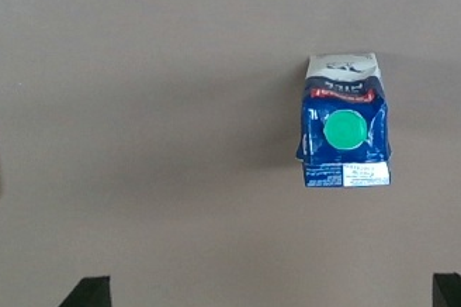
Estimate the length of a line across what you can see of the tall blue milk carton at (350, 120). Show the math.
Real size ≈ 7.1 cm
Edge pixels: (301, 120), (387, 120)
Size in pixels = 387 − 301 = 86 px
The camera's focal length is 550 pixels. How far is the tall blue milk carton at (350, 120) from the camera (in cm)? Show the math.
Depth = focal length × real size ÷ size in pixels = 550 × 7.1 ÷ 86 = 45.4 cm
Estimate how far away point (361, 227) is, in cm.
67.4
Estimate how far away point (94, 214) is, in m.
0.682
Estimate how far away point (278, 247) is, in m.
0.683
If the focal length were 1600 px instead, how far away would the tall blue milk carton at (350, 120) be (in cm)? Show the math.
Depth = focal length × real size ÷ size in pixels = 1600 × 7.1 ÷ 86 = 132.1 cm
